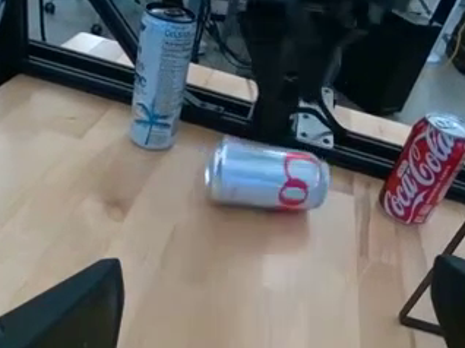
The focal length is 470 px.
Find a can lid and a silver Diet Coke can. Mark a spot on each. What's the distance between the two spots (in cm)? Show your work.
Can lid: pixel (448, 123), depth ≈ 49.9 cm
Silver Diet Coke can: pixel (262, 176), depth ≈ 47.7 cm
Offset across the image ≈ 20.7 cm
Depth offset = 49.9 - 47.7 = 2.2 cm
Distance = √(offset across the image² + depth offset²) = √(20.7² + 2.2²) = 20.8 cm
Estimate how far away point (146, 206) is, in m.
0.483
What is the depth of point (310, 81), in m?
0.429
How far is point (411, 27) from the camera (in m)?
2.654
